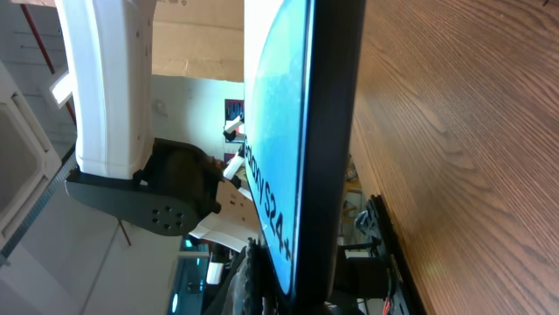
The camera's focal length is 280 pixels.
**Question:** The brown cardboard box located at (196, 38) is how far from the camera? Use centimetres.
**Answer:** approx. 74.1 centimetres

